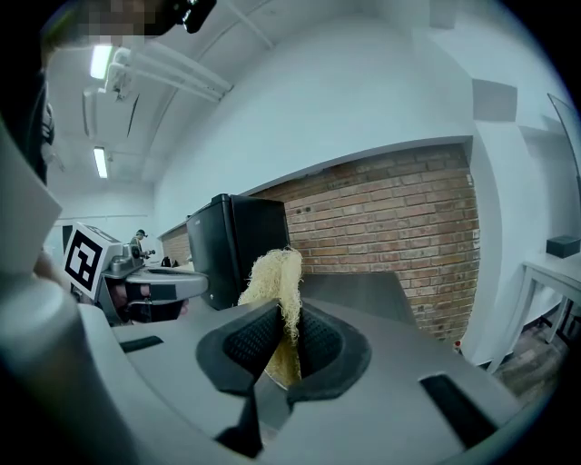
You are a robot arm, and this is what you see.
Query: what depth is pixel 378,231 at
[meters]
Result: 0.706 m
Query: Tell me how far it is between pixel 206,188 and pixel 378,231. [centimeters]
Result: 159.0 cm
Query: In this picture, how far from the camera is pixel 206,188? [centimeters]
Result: 131.5 cm
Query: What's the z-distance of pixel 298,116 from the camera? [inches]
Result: 29.5 in
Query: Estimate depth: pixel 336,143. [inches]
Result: 25.9 in
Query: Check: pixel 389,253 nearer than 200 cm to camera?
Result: yep
